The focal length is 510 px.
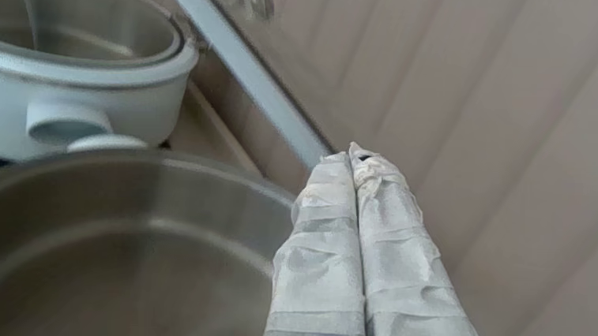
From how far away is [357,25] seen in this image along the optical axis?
1.744ft

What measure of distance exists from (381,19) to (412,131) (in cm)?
11.9

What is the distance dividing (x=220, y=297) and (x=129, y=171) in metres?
0.135

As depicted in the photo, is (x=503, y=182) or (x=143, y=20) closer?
(x=503, y=182)

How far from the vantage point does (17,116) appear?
51.3cm

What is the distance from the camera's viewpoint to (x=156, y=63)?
0.583 meters

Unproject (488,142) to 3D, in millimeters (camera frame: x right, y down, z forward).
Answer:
(154, -21, 410)

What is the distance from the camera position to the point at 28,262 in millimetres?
407

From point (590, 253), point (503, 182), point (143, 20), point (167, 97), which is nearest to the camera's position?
point (590, 253)

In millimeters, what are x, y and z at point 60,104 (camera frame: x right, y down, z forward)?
(-232, -62, 505)

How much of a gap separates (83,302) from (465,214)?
324 millimetres

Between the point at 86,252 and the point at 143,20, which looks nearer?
the point at 86,252

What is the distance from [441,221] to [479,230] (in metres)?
0.039

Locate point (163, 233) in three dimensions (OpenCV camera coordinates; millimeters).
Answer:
(-123, 60, 465)

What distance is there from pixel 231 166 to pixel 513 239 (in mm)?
247

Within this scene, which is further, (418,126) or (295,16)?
(295,16)

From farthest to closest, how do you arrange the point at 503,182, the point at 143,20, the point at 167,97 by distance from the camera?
1. the point at 143,20
2. the point at 167,97
3. the point at 503,182

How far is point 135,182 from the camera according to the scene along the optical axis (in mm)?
445

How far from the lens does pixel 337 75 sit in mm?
559

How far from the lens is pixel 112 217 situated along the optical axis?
448mm

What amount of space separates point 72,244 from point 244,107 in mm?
331

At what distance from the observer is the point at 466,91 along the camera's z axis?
16.80 inches

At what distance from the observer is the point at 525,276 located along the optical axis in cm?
38.6
